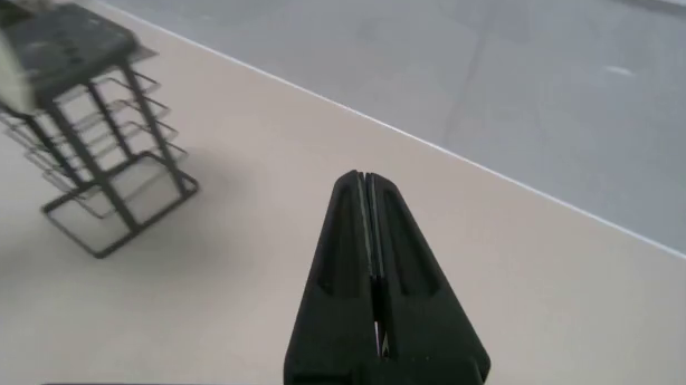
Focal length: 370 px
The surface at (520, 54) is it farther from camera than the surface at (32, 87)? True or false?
true
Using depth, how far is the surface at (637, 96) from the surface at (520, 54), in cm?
~14.1 centimetres
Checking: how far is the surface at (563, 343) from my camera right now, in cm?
~42.3 centimetres
